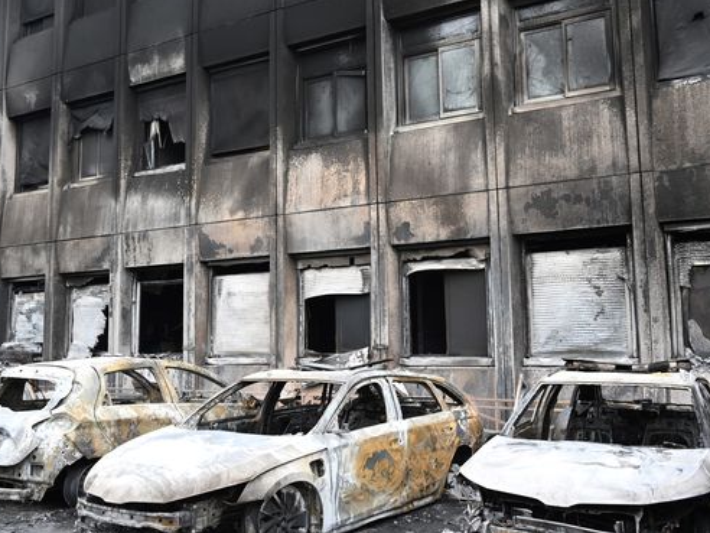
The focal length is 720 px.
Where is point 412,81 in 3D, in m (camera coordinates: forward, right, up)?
(12.06, 0.93, 3.06)

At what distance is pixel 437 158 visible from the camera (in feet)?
36.9

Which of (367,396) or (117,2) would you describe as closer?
(367,396)

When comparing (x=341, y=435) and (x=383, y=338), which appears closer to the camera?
(x=341, y=435)

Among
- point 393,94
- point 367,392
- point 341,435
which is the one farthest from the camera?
point 393,94

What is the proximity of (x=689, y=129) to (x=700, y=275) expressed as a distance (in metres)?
1.89

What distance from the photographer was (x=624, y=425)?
6926 millimetres

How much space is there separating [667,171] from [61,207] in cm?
1150

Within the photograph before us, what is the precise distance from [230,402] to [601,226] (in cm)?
559

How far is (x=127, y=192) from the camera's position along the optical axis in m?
14.0

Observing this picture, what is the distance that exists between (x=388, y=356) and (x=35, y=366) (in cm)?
525

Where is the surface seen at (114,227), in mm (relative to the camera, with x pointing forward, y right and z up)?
(14055, -4818, 784)

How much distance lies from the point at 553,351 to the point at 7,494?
7.28 m

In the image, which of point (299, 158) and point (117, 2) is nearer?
point (299, 158)

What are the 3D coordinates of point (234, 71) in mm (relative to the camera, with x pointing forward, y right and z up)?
(13534, -2291, 3699)

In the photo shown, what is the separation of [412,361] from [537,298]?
2090 mm

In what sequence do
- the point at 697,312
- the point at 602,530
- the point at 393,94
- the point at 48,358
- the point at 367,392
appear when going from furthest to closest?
the point at 48,358 → the point at 393,94 → the point at 697,312 → the point at 367,392 → the point at 602,530

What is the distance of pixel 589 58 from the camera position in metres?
10.8

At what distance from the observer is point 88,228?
14394 mm

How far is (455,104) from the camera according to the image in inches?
457

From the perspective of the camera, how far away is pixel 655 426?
6847 millimetres

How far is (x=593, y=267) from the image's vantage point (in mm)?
10336

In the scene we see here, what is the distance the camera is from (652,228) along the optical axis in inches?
383
